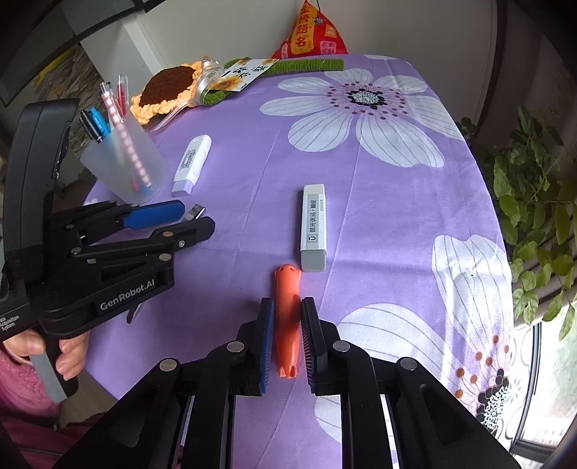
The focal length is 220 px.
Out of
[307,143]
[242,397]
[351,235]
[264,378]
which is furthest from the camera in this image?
[307,143]

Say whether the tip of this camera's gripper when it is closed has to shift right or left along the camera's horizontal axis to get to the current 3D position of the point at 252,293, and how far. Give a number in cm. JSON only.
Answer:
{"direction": "left", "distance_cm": 2.3}

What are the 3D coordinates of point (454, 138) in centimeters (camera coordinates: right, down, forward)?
(17.7, -11.4, 16.3)

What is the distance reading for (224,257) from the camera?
0.158m

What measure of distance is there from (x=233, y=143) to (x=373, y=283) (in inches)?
7.83

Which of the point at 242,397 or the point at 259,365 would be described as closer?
the point at 259,365

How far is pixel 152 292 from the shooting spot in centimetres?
9.4

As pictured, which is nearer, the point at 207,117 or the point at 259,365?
the point at 259,365

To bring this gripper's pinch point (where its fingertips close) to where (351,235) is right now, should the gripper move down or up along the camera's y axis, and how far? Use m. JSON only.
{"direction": "up", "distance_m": 0.044}

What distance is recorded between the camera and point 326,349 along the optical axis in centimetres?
7.7

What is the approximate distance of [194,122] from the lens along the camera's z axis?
0.275 m

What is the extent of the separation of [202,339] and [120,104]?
9.71 inches

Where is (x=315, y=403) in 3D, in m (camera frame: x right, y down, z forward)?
(0.016, 0.089, 0.103)

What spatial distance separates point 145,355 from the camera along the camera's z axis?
0.136 meters

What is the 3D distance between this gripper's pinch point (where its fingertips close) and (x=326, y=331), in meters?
0.043

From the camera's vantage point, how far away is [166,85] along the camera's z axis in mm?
271

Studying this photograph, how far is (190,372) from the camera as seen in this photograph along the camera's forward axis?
6.6 cm

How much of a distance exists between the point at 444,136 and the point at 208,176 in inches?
9.76

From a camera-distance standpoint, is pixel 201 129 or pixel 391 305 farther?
pixel 201 129

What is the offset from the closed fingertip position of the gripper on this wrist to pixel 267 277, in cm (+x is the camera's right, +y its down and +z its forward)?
(-1.4, -1.6, 1.4)

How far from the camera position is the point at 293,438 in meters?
0.094

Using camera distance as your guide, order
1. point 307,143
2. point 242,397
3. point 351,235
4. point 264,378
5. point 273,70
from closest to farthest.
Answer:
point 264,378 < point 242,397 < point 351,235 < point 307,143 < point 273,70

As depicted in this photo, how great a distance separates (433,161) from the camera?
0.155 meters

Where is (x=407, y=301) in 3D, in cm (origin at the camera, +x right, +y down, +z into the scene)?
(7.2, 3.3, 11.6)

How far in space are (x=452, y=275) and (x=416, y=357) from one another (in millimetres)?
57

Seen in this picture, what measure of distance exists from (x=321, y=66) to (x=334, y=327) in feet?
1.211

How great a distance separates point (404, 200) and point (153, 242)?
0.170 meters
